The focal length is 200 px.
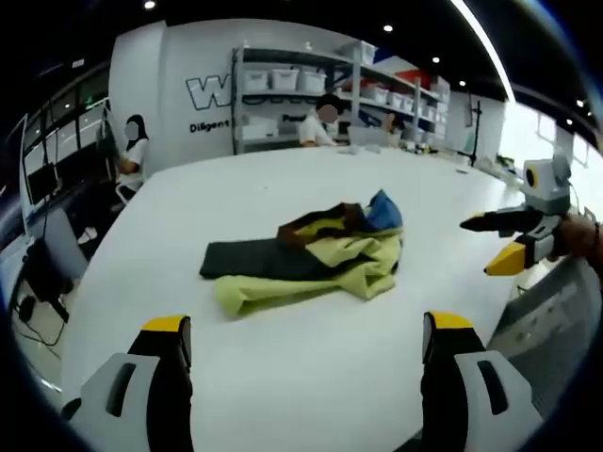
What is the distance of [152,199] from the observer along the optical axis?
511mm

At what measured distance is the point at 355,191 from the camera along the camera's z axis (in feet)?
1.794

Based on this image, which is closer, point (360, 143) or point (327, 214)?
point (327, 214)

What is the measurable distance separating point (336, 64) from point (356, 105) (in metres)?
0.728

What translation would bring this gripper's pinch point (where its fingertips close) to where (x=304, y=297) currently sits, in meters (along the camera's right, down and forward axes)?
(0.002, 0.039, 0.115)

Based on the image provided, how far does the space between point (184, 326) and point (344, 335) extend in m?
0.166

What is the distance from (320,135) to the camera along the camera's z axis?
1.580 m

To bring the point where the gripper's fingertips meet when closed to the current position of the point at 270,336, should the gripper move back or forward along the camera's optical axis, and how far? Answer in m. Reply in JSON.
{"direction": "forward", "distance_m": 0.065}

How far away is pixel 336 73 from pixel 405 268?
10.882 feet

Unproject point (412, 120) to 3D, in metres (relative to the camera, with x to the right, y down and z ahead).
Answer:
(2.049, -2.023, 3.053)

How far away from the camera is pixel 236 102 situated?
165.4cm

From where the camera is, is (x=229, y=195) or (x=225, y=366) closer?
(x=225, y=366)

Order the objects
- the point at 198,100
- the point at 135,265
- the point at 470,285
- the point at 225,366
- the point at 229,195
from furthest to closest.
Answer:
the point at 198,100 > the point at 229,195 > the point at 135,265 > the point at 470,285 > the point at 225,366

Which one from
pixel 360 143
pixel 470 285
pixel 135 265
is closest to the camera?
pixel 470 285

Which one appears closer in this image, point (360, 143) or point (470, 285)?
point (470, 285)

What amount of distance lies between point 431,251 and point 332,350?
26.0 centimetres

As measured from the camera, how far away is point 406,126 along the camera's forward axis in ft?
10.204

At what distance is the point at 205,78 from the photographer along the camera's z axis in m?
1.769

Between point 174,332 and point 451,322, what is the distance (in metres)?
0.133

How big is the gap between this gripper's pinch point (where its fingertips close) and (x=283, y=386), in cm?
10.2

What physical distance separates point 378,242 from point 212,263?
24.8 centimetres

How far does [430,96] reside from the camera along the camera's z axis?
2.948 metres

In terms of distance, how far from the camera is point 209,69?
5.646ft

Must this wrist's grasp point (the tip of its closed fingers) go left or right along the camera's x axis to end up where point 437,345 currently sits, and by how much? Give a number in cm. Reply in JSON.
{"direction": "right", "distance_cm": 5.6}

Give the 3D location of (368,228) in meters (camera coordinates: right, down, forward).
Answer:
(0.090, 0.004, 0.274)

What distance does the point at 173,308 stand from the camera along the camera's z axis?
203 millimetres

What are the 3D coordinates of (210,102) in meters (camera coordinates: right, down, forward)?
(-1.197, -1.557, 1.967)
